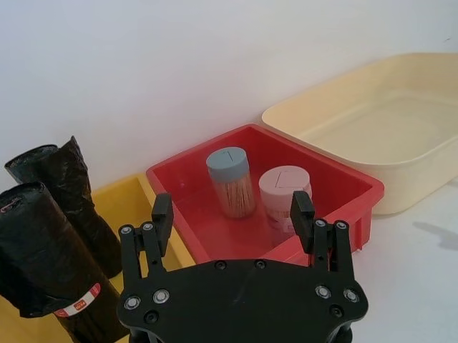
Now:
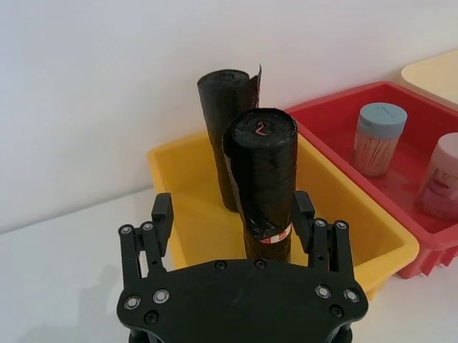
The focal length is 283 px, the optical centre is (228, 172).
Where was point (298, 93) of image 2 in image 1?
[165, 147]
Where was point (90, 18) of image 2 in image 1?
out of view
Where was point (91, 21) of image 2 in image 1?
out of view
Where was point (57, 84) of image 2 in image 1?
out of view
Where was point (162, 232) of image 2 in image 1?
on the gripper
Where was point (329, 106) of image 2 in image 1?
[197, 155]
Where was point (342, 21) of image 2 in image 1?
[189, 78]
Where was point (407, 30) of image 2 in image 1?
[260, 77]
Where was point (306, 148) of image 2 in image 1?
hidden
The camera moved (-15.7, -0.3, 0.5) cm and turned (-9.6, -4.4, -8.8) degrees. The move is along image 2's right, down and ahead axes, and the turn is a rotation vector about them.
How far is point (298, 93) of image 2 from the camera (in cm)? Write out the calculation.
Same point in image 1: (165, 147)
Lens distortion: small
With the camera's turn undone = (165, 147) rotated by (9.6, 4.4, 8.8) degrees = (194, 91)
Shift in x = 194 − 298 = -104 px
Pixels from centre = 194 − 228 = -34 px
Depth = (focal length × move right − pixels from centre × move ahead) / shift = (283 × (-15.7) − (-34) × 0.5) / (-104) = (-4443.1 − (-17)) / (-104) = -4426.1 / (-104) = 42.6 cm
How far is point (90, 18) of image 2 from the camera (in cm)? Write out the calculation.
Same point in image 1: out of view, so can't triangulate
Depth by eye ≈ 27.2 cm
